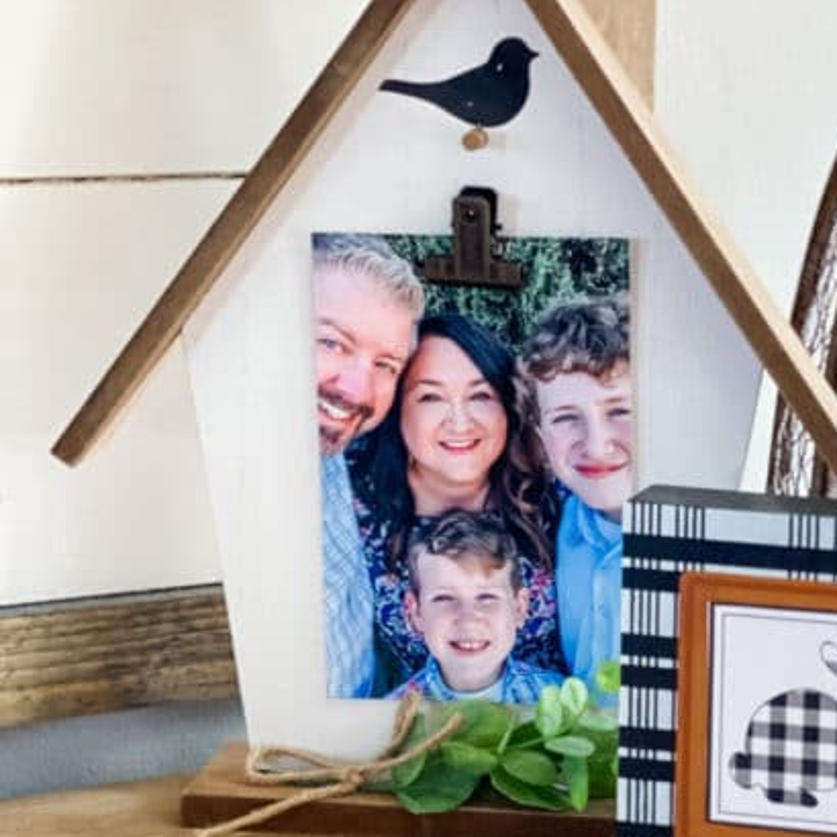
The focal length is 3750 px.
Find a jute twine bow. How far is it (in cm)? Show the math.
Location: (327, 772)
Endpoints: (194, 831), (460, 717)
Size in the image = √((460 − 194)² + (831 − 717)²) = 289 px
Actual size ≈ 9.6 cm
Distance from the camera = focal length × actual size ÷ size in the image = 3750 × 9.6 ÷ 289 = 124.6 cm
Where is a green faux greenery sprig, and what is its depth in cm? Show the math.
Location: (513, 750)
Endpoints: (386, 774), (617, 729)
Size in the image = √((617 − 386)² + (774 − 729)²) = 235 px
Actual size ≈ 7.6 cm
Distance from the camera = focal length × actual size ÷ size in the image = 3750 × 7.6 ÷ 235 = 121.3 cm
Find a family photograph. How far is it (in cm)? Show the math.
Location: (470, 464)
Endpoints: (450, 243), (470, 699)
Size in the image = √((470 − 450)² + (699 − 243)²) = 456 px
Actual size ≈ 14.9 cm
Distance from the camera = focal length × actual size ÷ size in the image = 3750 × 14.9 ÷ 456 = 122.5 cm
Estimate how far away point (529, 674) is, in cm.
124.6
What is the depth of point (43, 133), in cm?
127.0
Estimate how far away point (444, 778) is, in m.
1.22
